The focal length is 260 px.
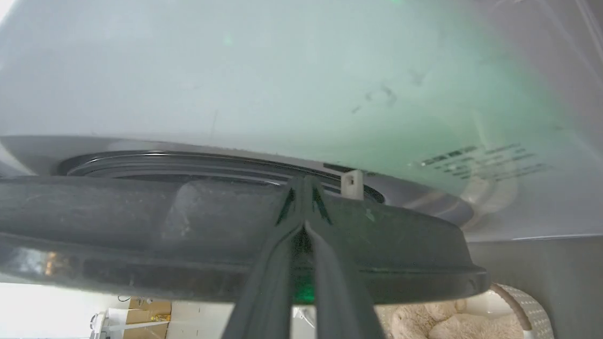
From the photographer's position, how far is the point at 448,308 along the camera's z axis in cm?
47.6

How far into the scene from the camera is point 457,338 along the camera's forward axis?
42.5 cm

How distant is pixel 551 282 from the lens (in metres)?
0.414

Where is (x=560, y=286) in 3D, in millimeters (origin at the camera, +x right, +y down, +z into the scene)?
(410, 186, 403)

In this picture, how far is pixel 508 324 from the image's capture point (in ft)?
1.321

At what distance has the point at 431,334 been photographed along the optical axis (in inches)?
17.83

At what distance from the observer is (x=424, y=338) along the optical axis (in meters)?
0.456

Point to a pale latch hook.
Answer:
(352,184)

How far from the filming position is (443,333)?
17.32 inches

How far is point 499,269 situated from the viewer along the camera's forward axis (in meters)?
0.471

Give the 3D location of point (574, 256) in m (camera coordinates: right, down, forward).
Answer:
(0.426, 0.136, 0.397)
